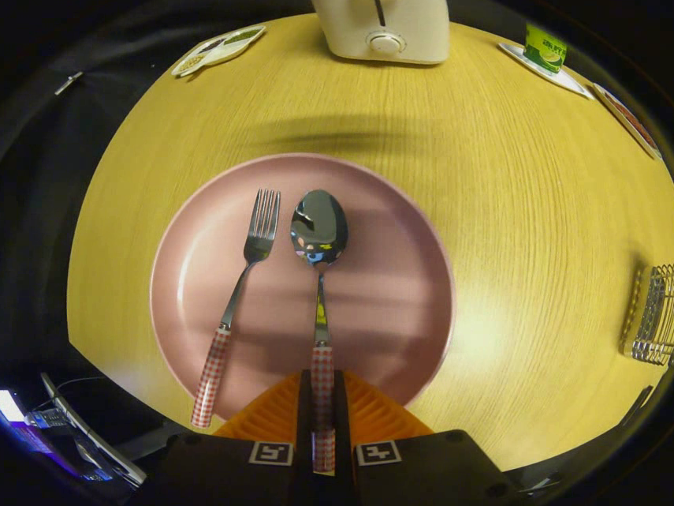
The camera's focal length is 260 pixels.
[request] Pick the farther one: point (375, 88) or point (131, 153).
[reply] Point (131, 153) is deeper.
[request] What distance is point (459, 172) from the camera at? [centimetres]
[reply] I'd estimate 16.7 cm.
[request] Which of point (173, 296) or point (195, 189) is the shorter distance from the camera?
[reply] Point (173, 296), I think.
[request] Estimate the distance between the camera and point (221, 387). [centimetres]
[reply] 15.8 cm or so.
[request] Not the pixel distance, the real one: how far is point (459, 172) from point (502, 236)? [centimetres]
[reply] About 6.1 cm apart.
[request] Say the depth of point (502, 236). [centimetres]
[reply] Roughly 15.4 cm.
